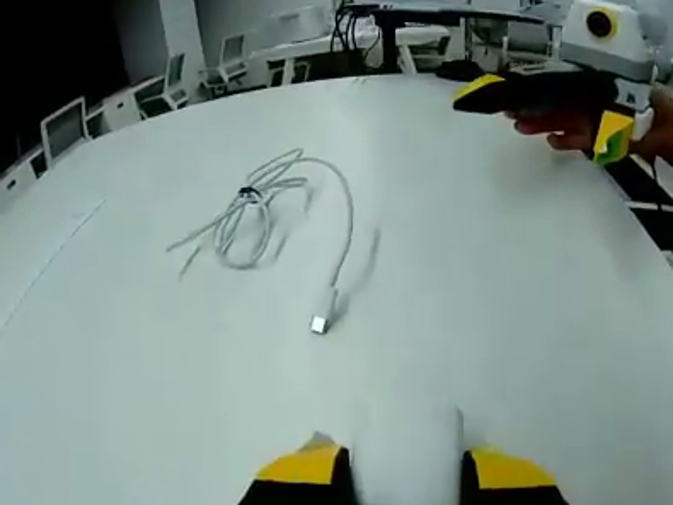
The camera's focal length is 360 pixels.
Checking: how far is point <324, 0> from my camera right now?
Approx. 141.0 inches

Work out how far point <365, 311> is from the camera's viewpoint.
Approx. 7.4 inches

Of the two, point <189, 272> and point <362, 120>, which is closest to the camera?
Point <189, 272>

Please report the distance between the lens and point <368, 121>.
Approx. 16.8 inches

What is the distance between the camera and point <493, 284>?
Approx. 7.3 inches

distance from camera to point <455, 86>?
Approx. 21.1 inches

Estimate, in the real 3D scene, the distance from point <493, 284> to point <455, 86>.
Approx. 18.6 inches

